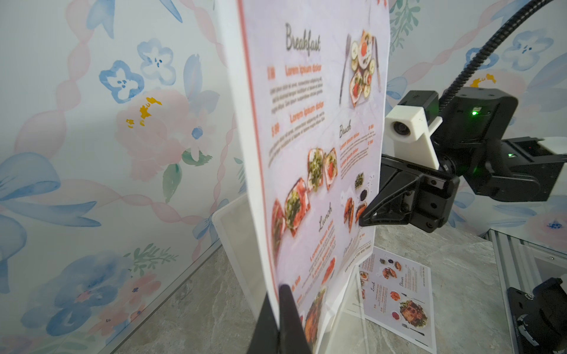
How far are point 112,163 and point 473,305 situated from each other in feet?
2.829

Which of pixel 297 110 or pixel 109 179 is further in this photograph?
pixel 109 179

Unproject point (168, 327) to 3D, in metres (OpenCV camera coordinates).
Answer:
(-0.260, 0.321, 0.462)

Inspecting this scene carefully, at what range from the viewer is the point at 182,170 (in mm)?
484

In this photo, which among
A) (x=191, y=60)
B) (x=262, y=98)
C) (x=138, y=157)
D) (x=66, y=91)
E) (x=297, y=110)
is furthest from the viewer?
(x=191, y=60)

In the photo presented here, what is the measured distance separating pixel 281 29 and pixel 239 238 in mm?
344

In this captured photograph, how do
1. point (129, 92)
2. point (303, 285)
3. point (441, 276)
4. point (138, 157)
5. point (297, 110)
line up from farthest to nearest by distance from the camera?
point (441, 276) > point (138, 157) > point (129, 92) > point (303, 285) > point (297, 110)

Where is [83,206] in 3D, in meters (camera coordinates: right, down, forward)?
(-0.340, 0.041, 0.342)

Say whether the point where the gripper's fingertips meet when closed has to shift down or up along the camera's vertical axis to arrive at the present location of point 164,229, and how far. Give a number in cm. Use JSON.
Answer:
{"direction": "down", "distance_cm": 6.3}

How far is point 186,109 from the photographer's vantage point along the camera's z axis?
44.8 cm

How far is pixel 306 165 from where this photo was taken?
4.27 inches

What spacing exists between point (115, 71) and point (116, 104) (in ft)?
0.161

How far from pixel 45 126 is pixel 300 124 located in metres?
0.392

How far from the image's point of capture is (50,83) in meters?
0.273

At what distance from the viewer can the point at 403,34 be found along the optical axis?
56.5 centimetres

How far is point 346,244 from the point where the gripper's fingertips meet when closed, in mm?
116

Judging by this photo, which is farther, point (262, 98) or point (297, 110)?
point (297, 110)

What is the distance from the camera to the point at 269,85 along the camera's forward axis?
6.8cm

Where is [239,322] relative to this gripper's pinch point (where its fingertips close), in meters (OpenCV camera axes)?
(-0.095, 0.264, 0.373)

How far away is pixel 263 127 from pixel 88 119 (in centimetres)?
39.6

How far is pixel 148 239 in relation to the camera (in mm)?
463

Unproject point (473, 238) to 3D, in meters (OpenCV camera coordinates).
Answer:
(0.635, 0.177, 0.645)

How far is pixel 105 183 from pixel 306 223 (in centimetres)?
41.2

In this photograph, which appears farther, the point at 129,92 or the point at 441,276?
the point at 441,276

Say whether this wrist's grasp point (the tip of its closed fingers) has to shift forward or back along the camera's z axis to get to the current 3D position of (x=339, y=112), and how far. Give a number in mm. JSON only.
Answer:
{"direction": "forward", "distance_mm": 40}

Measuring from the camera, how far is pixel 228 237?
350mm

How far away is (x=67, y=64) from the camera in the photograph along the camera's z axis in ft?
0.922
